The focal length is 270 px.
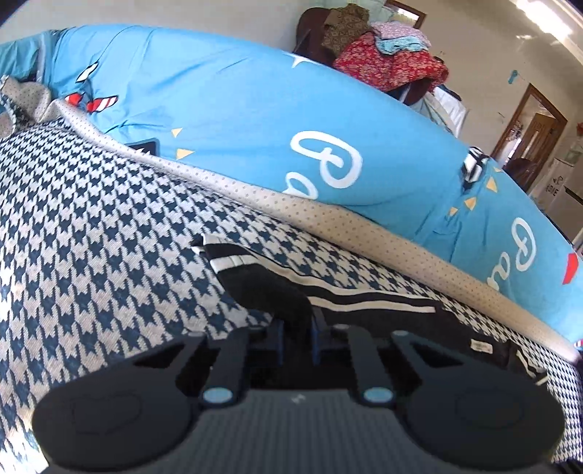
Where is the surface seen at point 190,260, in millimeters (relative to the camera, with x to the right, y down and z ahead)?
(-92, 7, 220)

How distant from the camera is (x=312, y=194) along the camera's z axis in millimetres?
297

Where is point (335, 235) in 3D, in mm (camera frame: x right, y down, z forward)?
(43, -19, 307)

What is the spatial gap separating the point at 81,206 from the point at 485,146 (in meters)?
4.336

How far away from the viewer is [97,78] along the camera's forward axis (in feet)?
0.875

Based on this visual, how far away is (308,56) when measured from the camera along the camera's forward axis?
41.50 inches

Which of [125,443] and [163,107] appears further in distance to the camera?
[163,107]

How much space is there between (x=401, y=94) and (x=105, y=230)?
1.215m

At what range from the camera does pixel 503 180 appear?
0.965ft

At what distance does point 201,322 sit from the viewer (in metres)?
0.187

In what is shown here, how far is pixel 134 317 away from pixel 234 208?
16.7 cm

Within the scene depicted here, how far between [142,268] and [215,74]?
0.243 metres

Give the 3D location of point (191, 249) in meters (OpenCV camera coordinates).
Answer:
(-0.094, -0.002, 0.228)

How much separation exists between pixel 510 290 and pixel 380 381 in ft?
1.358

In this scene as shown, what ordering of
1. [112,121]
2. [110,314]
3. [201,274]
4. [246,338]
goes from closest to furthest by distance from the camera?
[246,338] → [110,314] → [201,274] → [112,121]

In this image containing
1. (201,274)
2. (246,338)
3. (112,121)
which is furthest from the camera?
(112,121)

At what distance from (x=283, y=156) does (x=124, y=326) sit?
231mm

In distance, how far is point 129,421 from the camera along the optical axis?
46 mm

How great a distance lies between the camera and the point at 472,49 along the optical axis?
2344mm

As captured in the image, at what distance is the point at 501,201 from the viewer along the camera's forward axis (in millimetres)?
292

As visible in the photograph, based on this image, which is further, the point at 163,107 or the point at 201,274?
the point at 163,107

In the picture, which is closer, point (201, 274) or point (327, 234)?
point (201, 274)

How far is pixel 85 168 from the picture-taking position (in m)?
0.239
